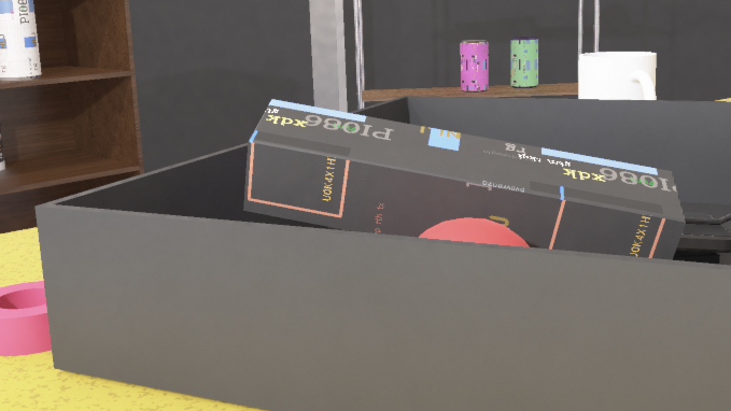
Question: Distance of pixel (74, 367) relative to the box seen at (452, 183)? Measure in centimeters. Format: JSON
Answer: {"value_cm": 19}

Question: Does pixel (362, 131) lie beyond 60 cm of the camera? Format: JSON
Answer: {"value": false}

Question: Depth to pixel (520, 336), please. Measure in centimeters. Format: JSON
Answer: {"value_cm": 31}

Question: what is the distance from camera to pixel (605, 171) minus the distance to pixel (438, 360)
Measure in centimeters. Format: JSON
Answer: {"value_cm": 9}

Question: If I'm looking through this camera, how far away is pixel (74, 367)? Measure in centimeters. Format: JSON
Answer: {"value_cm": 41}

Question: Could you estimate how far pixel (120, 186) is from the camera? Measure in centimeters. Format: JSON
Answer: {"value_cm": 44}

